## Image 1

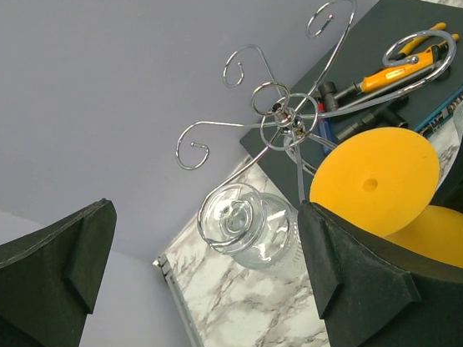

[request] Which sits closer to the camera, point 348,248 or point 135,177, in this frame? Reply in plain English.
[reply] Point 348,248 sits closer.
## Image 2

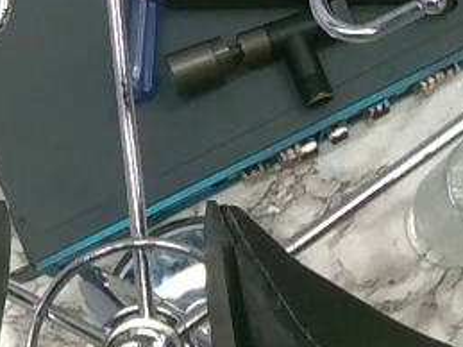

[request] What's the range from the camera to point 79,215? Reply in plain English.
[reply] Somewhere near 45.4 centimeters.
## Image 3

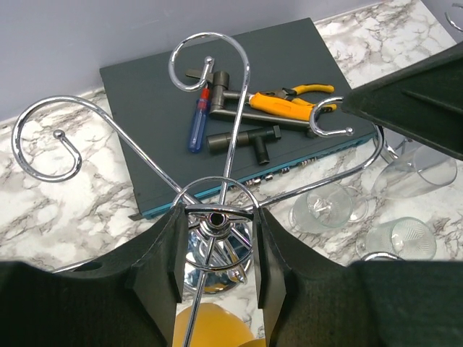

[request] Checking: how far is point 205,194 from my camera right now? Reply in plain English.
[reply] About 46.9 centimeters from the camera.
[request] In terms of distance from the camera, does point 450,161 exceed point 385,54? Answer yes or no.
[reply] No
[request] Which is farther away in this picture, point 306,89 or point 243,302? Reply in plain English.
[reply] Point 306,89, it's more distant.
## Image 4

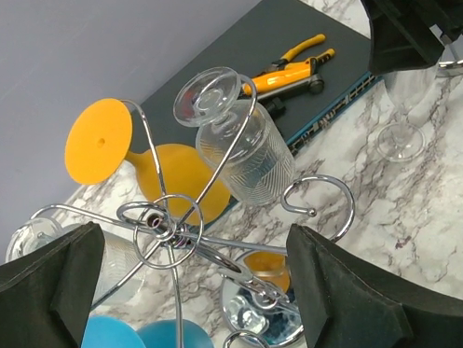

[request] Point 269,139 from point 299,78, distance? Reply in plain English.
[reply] It's about 34.2 centimeters.
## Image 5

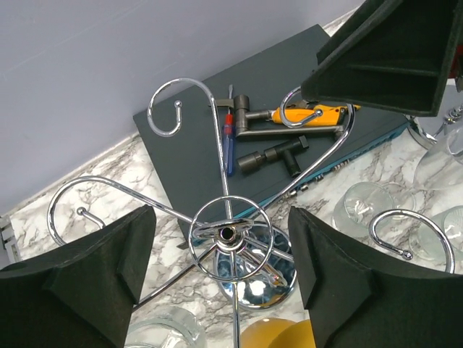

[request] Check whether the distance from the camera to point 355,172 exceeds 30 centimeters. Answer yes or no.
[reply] Yes
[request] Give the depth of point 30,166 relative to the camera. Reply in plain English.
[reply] Its depth is about 54.2 centimeters.
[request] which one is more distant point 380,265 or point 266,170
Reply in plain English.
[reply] That's point 266,170.
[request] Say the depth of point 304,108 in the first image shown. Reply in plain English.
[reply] Close to 67.5 centimeters.
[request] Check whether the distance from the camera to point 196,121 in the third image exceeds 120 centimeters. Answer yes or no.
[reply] No
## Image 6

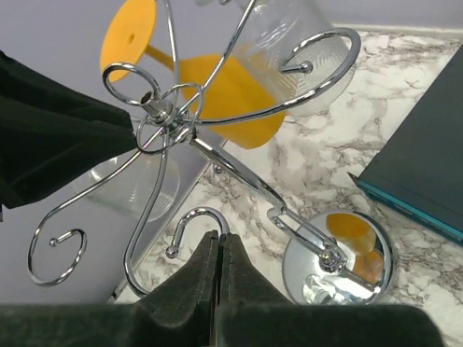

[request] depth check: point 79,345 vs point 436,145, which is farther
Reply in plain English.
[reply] Probably point 436,145.
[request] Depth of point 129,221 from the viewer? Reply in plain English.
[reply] Roughly 69.3 centimeters from the viewpoint.
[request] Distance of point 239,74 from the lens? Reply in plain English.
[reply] Approximately 33.4 centimeters.
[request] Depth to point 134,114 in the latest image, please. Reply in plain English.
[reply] I'd say 62.0 centimeters.
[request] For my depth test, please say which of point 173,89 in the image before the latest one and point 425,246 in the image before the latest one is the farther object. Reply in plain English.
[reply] Point 173,89 in the image before the latest one, I'd say.
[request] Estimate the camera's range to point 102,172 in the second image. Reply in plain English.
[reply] Estimated at 46.1 centimeters.
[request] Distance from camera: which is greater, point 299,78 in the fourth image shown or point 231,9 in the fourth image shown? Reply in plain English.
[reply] point 231,9 in the fourth image shown
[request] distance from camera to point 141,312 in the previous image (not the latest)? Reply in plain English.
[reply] It's about 48.2 centimeters away.
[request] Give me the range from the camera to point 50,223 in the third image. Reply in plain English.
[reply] Somewhere near 46.7 centimeters.
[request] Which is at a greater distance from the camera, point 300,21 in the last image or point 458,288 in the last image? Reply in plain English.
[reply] That would be point 458,288 in the last image.
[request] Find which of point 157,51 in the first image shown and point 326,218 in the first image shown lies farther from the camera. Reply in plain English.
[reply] The farther one is point 157,51 in the first image shown.
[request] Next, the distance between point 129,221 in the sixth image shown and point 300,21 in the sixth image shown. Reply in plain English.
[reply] That's roughly 53.7 centimeters.
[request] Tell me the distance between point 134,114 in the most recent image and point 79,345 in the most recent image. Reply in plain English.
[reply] Looks like 61.7 centimeters.
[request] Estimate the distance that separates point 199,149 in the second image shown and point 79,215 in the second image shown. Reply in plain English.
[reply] 9.0 centimeters or so.
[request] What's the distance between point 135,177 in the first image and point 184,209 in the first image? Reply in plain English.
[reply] approx 15.6 centimeters
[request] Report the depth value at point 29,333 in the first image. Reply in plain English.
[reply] Point 29,333 in the first image sits about 8.4 centimeters away.
